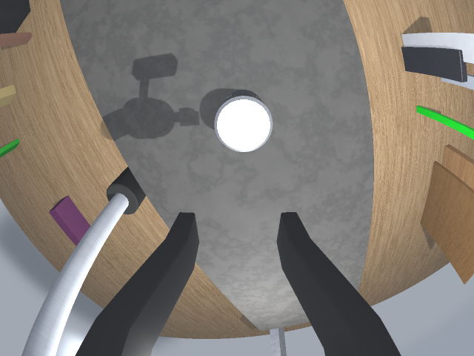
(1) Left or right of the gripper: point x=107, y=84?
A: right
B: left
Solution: B
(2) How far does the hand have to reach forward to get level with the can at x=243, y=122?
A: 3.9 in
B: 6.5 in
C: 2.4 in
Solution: B
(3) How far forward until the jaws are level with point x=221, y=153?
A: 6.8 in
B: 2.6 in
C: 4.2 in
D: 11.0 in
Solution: D
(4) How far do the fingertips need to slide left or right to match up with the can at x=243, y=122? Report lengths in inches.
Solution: Right 0.3 in.
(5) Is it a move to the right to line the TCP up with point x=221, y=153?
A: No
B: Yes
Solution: A
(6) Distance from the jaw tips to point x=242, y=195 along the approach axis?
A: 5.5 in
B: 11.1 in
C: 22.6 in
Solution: B
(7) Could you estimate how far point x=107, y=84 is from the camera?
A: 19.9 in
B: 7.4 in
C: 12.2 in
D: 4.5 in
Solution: C
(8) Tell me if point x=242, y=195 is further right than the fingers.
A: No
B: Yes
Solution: B
